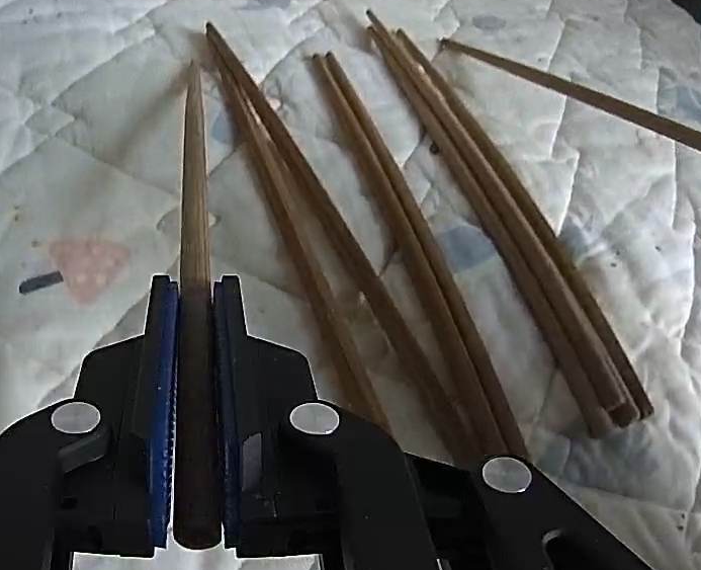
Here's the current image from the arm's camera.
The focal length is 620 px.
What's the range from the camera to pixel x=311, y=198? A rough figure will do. 9 inches
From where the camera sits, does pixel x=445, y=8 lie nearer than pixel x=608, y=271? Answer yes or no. no
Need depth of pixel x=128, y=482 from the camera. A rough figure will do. 3 inches
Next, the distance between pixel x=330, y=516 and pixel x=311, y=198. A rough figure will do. 7 inches
